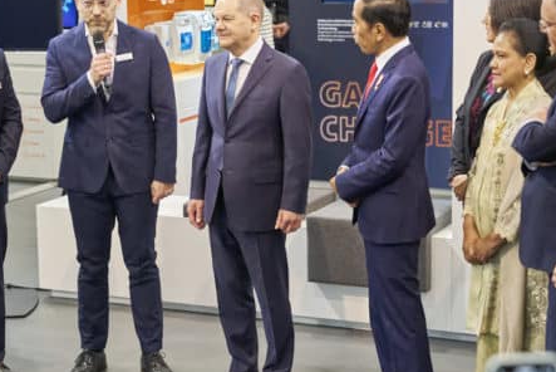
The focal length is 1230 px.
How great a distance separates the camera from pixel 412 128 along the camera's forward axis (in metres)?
4.16

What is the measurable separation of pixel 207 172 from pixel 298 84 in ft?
1.70

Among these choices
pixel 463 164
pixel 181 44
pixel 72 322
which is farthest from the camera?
pixel 181 44

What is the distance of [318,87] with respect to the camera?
22.2ft

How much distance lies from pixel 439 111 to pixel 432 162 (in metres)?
0.28

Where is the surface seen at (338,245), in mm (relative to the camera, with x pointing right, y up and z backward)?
(278, -275, -5688)

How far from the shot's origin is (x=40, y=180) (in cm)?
949

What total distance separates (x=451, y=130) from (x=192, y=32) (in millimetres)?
1912

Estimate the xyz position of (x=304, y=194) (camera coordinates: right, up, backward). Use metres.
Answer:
(0.10, -0.03, -4.61)

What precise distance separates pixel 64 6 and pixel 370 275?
5085 mm

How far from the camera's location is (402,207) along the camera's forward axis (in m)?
4.21

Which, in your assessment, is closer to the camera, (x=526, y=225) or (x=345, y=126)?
(x=526, y=225)

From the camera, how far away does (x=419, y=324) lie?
4339 mm

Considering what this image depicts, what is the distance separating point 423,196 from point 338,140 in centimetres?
251

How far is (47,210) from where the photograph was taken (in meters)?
6.36

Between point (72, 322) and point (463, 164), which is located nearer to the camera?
point (463, 164)

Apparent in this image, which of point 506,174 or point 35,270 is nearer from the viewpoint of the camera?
point 506,174

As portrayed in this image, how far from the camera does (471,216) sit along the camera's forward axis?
412 cm

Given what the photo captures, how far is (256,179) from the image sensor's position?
15.1ft

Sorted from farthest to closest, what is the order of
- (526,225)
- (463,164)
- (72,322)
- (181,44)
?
(181,44), (72,322), (463,164), (526,225)

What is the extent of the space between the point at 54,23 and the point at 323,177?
1.77 metres

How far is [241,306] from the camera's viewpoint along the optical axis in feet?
16.0

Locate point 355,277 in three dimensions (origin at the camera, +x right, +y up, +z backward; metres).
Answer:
(0.36, -0.42, -5.67)
